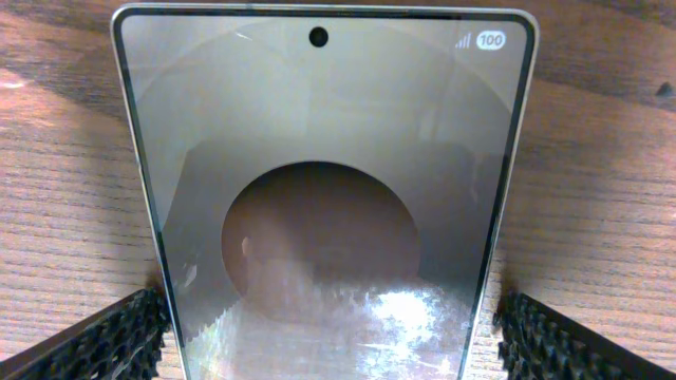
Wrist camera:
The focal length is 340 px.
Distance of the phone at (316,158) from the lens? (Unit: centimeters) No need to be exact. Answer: Somewhere near 8 centimeters.
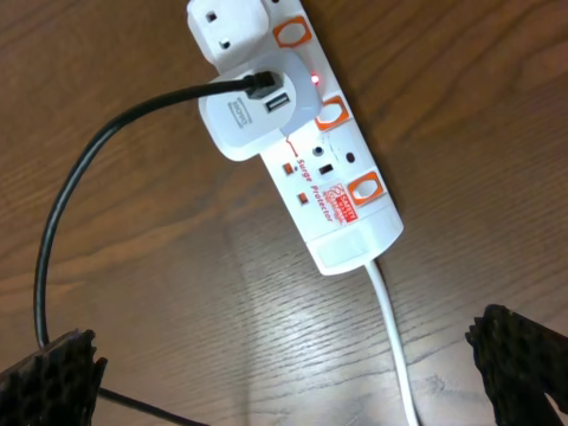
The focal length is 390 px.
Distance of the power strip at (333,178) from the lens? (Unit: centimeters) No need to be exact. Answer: Somewhere near 25 centimeters.
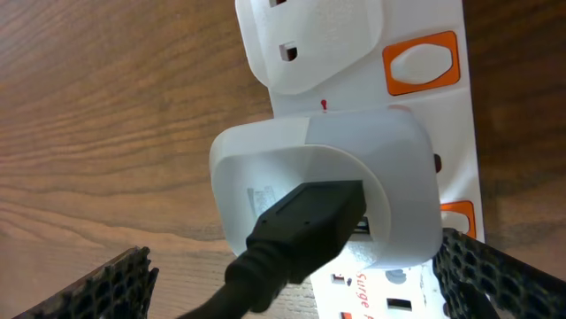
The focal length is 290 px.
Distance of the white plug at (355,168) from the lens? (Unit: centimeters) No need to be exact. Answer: Somewhere near 7 centimeters.
